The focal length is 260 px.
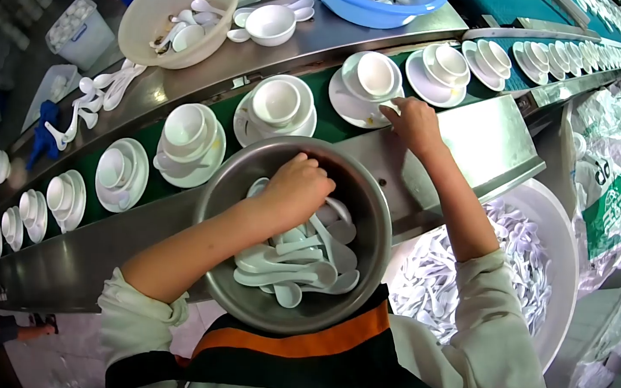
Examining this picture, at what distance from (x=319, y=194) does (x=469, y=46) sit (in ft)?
1.825

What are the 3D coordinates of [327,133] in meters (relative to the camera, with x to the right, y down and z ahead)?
(0.033, -0.114, 0.491)

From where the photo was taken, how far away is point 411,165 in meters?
0.425

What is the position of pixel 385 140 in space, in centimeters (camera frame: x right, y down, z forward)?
(14.3, -9.8, 47.7)

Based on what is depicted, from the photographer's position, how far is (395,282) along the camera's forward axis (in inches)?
30.49

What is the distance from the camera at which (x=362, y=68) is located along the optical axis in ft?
1.365

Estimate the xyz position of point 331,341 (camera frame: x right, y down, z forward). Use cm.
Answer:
(2.3, 15.5, 24.6)

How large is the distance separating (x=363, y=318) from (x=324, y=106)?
1.276ft

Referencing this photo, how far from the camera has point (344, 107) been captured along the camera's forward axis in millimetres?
468

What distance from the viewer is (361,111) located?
0.467m

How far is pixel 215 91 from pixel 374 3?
1.208 feet

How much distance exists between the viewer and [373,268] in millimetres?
313

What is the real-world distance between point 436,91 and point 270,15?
1.248ft

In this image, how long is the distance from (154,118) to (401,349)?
59.0 centimetres

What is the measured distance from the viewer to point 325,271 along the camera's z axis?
344 millimetres

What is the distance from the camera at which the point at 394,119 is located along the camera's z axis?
0.398 meters

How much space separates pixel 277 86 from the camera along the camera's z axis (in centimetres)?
43.1
